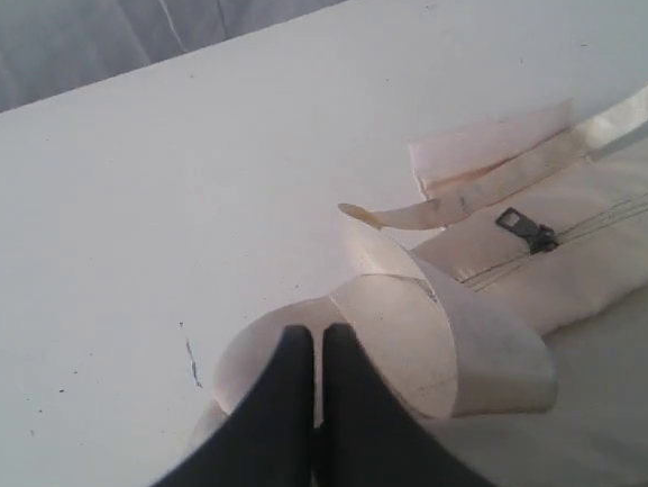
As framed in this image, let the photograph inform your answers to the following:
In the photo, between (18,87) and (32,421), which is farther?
(18,87)

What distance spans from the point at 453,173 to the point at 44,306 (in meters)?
0.263

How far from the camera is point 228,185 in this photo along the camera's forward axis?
374 millimetres

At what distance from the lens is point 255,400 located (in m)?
0.086

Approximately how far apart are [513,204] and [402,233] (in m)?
0.063

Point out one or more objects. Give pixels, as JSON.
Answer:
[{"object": "satin strap", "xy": [446, 342]}]

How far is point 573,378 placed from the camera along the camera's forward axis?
0.234m

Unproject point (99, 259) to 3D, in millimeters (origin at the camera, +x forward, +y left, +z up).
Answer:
(356, 145, -10)

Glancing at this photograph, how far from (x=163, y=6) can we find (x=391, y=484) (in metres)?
0.494

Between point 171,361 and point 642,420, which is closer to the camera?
point 642,420

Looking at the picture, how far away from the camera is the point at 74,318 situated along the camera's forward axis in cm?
33.6

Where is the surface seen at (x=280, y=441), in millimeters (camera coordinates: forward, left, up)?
(75, 6, -26)

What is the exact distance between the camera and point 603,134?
322 millimetres

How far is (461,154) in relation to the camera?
341 millimetres

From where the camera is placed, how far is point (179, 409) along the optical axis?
30.3 centimetres

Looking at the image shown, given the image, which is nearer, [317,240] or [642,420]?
[642,420]

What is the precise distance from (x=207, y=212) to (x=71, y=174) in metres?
0.113

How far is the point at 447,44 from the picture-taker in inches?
16.57
